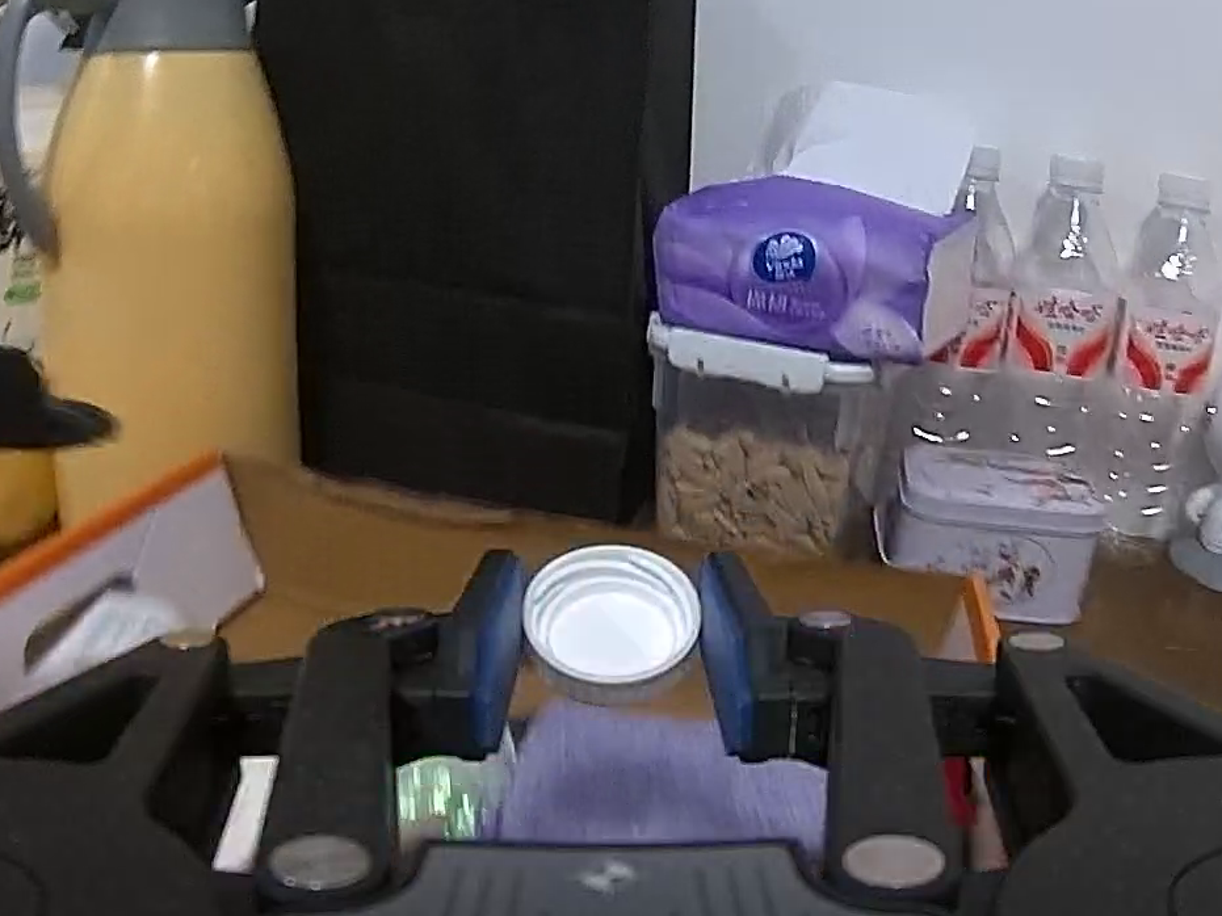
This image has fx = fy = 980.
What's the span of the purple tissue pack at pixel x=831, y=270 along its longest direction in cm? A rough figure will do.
16
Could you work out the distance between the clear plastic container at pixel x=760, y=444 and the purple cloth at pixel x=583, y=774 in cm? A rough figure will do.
25
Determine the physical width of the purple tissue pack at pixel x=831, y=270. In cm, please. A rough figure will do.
8
